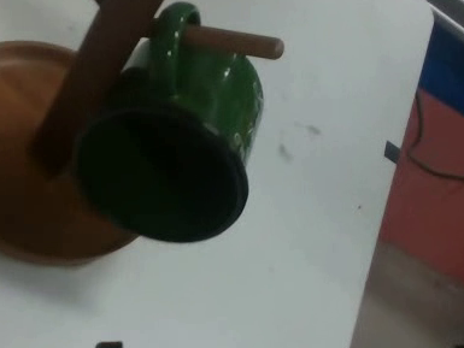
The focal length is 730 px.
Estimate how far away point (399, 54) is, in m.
0.640
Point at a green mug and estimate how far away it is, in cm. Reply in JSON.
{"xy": [163, 154], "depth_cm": 40.2}
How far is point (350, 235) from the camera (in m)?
0.525
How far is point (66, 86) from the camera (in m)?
0.371
